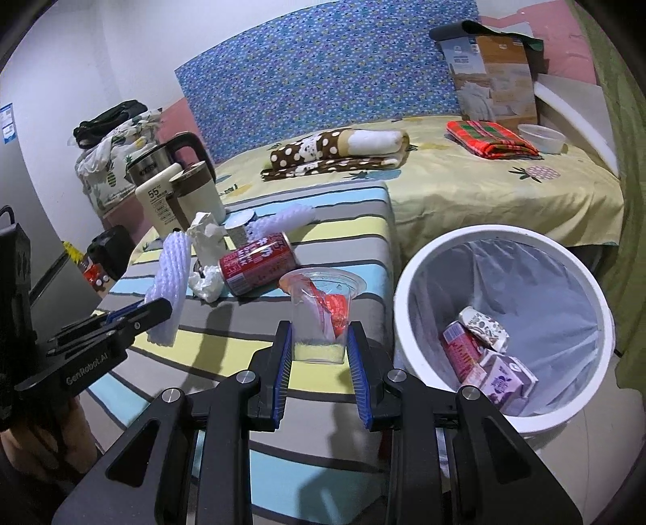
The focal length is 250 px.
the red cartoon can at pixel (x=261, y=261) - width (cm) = 5.0
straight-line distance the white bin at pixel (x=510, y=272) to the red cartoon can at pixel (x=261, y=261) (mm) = 316
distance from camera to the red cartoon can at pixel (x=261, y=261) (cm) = 26.7
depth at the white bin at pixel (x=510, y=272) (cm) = 25.5
